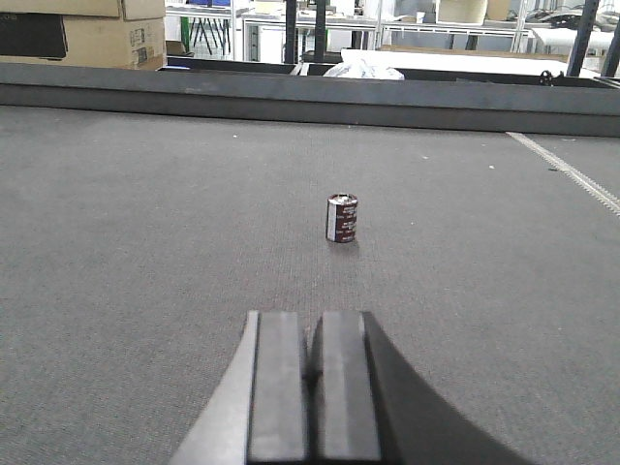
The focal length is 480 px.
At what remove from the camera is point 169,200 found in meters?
0.568

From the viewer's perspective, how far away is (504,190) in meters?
0.632

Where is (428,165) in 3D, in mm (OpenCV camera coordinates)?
(174, -77, 715)

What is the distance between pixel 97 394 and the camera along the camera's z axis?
28.1 cm

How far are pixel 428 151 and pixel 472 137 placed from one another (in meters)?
0.141

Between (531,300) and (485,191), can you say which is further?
(485,191)

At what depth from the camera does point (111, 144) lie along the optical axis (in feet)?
2.483

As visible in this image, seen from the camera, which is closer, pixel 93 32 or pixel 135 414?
pixel 135 414

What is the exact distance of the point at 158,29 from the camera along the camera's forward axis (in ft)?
3.448

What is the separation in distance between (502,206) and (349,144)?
291mm

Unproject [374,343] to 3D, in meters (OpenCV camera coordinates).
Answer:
(0.013, 0.026, 0.100)

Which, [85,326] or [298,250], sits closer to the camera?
[85,326]

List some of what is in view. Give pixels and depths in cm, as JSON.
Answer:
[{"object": "cylindrical capacitor", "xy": [341, 218], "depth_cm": 47.2}]

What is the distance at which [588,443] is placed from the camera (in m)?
0.275

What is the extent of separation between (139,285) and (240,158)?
35.7 cm

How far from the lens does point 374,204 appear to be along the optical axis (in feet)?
1.882

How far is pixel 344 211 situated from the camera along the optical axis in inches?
18.52

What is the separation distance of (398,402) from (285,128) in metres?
0.827
